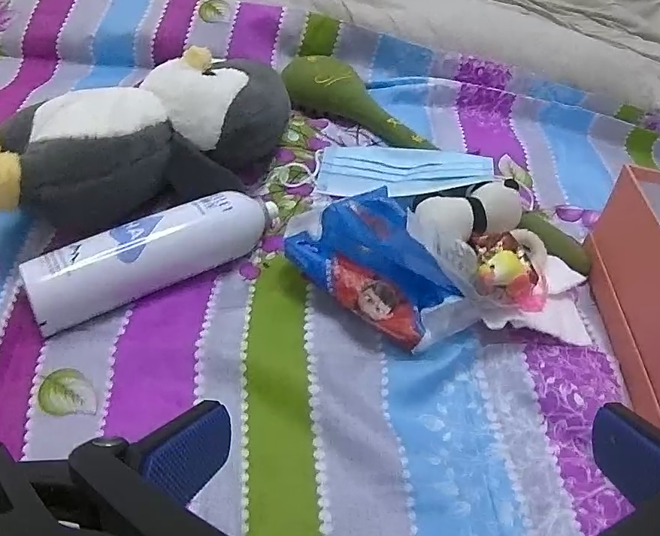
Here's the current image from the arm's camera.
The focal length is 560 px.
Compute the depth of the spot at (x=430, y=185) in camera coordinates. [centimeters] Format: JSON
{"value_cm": 55.8}
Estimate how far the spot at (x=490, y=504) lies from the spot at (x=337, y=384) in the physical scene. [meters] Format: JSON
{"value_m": 0.139}
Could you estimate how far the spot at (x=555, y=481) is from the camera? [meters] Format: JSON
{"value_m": 0.359}
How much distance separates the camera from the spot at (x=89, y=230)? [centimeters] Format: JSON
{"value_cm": 46.6}
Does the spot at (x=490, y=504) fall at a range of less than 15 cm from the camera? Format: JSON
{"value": false}
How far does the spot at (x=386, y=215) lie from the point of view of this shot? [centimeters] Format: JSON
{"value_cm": 45.2}
